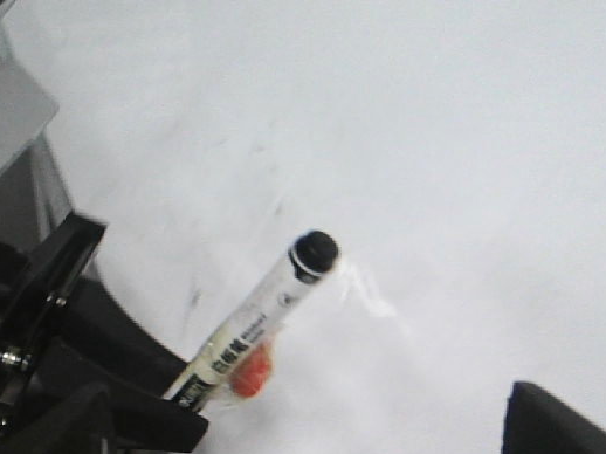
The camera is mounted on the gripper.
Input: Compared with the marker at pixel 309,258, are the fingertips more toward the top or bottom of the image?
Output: Bottom.
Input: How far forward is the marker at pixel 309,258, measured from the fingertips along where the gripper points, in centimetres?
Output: Approx. 6.3 centimetres.
